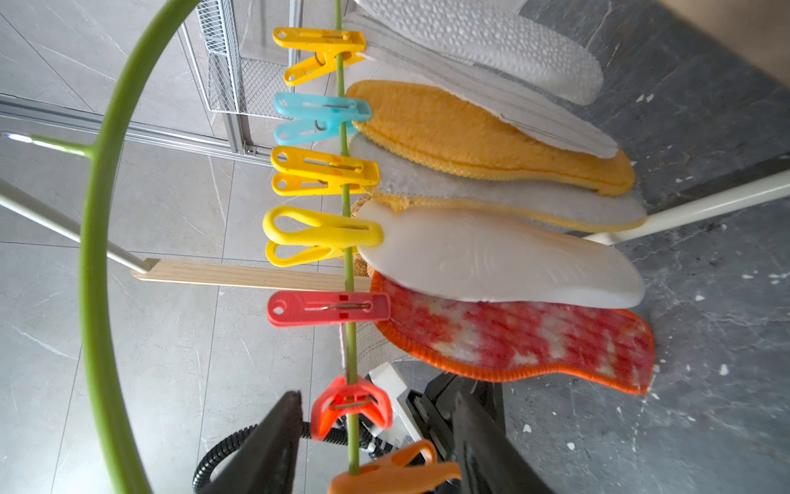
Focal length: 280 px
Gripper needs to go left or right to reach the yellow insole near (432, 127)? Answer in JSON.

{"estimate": "right"}

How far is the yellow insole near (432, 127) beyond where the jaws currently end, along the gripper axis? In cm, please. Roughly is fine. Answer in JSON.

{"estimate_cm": 13}

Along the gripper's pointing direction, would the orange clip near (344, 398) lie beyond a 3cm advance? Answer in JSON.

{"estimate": false}

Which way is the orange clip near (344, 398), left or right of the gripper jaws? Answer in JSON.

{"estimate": "left"}

